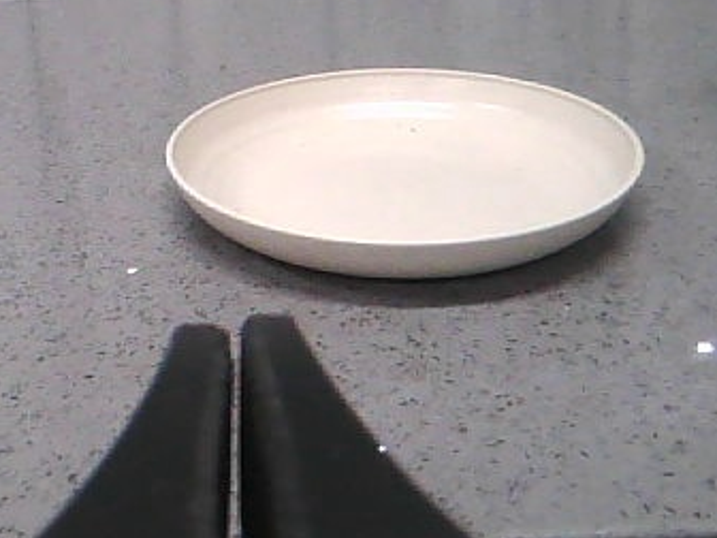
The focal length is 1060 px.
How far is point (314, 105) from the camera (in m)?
0.53
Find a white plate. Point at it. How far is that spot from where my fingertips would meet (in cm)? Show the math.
Where the fingertips would meet: pixel (229, 392), depth ≈ 12.0 cm
White plate: pixel (374, 171), depth ≈ 47.6 cm
Forward = object depth - fingertip depth = 47.6 - 12.0 = 35.6 cm
Right of the fingertips ≈ 6.6 cm
Down from the fingertips ≈ -1.1 cm
Straight-line distance = √(forward² + right² + down²) = √(35.6² + 6.6² + (-1.1)²) = 36.2 cm
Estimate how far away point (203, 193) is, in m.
0.45
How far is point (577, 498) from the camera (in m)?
0.28
